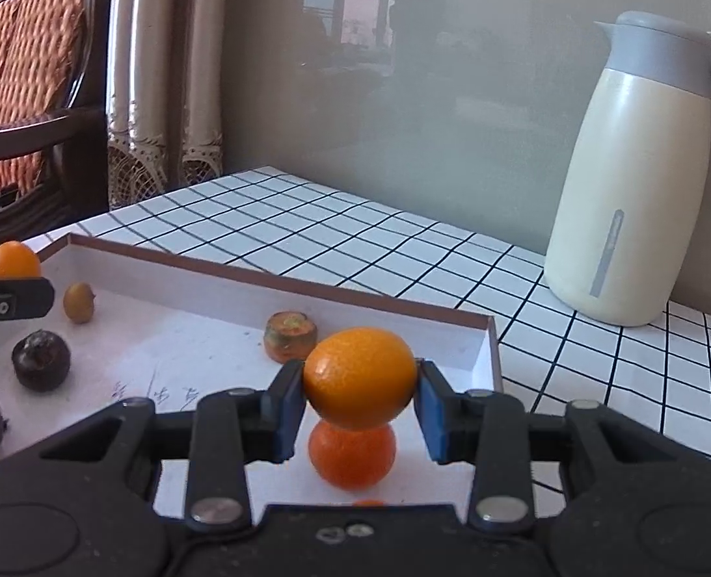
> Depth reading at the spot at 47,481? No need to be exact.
It's 6 centimetres away.
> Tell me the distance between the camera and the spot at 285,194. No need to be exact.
It's 61 centimetres away.
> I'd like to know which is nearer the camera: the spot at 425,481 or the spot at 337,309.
The spot at 425,481, it seems.
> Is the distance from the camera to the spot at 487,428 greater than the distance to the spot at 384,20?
no
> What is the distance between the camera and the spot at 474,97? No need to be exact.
The spot at 474,97 sits about 52 centimetres away.
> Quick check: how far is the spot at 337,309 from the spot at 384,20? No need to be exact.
Around 42 centimetres, point to point.
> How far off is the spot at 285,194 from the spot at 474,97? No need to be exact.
It's about 26 centimetres.
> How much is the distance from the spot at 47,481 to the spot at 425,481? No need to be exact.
Looks like 22 centimetres.
